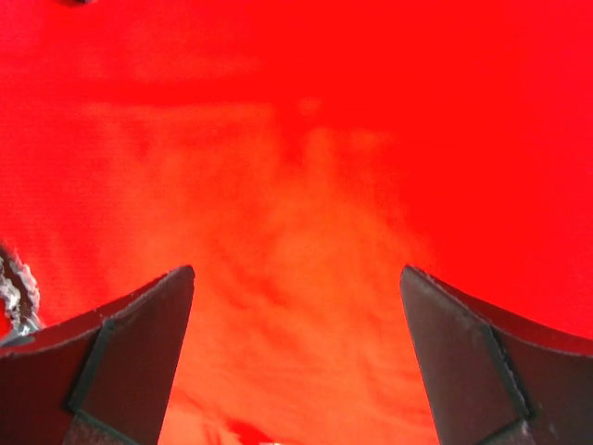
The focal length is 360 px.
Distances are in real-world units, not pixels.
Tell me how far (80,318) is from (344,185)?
0.699ft

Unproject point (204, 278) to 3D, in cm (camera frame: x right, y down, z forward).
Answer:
(-9.4, 5.1, 35.7)

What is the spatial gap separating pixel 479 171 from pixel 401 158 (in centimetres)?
5.2

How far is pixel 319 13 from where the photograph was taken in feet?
0.792

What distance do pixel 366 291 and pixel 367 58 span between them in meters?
0.178

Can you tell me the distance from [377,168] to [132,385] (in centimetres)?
21.4

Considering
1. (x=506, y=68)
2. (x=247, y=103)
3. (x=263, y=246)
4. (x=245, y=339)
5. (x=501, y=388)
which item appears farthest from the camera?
(x=245, y=339)

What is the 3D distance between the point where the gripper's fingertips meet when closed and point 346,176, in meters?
0.142

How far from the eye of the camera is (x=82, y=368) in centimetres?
7.4

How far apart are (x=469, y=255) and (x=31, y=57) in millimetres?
421

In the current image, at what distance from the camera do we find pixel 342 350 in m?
0.333

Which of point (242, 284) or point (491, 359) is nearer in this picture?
point (491, 359)

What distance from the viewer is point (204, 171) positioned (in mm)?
315

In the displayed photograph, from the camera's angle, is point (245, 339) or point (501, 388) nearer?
point (501, 388)

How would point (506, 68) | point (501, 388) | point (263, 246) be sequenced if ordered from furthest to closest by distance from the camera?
1. point (263, 246)
2. point (506, 68)
3. point (501, 388)

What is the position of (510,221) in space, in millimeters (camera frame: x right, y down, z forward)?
(144, -4, 247)

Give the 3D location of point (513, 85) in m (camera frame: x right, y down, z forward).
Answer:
(0.131, -0.086, 0.220)

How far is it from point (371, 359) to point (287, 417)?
0.428 feet

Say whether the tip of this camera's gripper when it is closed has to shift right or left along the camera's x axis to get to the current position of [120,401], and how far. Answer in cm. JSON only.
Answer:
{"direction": "left", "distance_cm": 4.3}

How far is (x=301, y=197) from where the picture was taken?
11.53 inches

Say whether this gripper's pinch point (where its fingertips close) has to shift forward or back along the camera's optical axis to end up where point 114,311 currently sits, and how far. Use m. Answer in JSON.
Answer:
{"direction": "back", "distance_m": 0.053}

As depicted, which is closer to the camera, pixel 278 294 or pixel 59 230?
pixel 278 294

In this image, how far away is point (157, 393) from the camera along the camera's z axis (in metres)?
0.111

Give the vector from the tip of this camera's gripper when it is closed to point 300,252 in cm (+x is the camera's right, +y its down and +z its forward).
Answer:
(0.2, 0.3, 16.1)

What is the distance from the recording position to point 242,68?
27.1 cm

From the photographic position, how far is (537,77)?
215 mm

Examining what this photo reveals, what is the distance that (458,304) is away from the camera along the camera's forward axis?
0.100 meters
